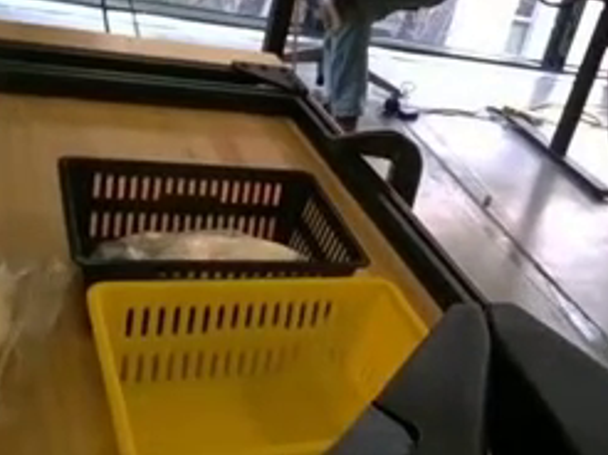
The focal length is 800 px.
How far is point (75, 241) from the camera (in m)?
0.383
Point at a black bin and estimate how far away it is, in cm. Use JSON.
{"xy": [124, 196], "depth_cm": 47.5}
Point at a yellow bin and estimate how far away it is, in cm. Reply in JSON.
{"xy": [245, 362], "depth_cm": 39.9}
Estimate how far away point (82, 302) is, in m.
0.425
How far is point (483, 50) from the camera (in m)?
4.325
